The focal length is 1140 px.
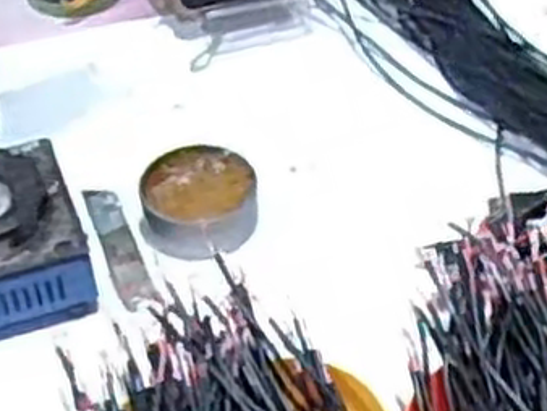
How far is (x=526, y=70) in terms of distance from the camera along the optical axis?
70.1 cm

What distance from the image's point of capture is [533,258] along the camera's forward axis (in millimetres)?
532

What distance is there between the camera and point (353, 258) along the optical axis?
0.608 m

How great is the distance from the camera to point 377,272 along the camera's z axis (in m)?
0.596

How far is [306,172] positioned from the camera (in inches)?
26.13

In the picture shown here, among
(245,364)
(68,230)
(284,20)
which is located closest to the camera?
(245,364)

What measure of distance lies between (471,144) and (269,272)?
15.7 centimetres

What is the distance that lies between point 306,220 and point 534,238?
139 mm

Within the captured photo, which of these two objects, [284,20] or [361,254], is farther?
[284,20]

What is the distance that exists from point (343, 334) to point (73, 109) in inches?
10.17

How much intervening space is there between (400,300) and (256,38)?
9.98 inches

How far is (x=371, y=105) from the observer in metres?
0.703

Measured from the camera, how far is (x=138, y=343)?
0.522m

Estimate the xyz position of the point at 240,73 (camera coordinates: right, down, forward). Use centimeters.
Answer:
(-2.1, -8.4, 73.2)

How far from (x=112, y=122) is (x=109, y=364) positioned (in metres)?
0.221

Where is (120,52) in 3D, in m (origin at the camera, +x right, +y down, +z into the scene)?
(-0.100, -0.100, 0.759)

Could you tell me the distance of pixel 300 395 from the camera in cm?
50.2

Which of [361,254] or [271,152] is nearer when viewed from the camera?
[361,254]

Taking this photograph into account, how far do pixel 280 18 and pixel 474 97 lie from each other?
14.7cm

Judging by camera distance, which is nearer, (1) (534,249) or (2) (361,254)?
(1) (534,249)

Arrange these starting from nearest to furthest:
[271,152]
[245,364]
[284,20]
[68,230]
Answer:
1. [245,364]
2. [68,230]
3. [271,152]
4. [284,20]

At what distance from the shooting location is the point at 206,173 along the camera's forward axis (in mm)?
637

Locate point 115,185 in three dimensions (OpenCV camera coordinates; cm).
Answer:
(-9.0, -1.2, 66.3)
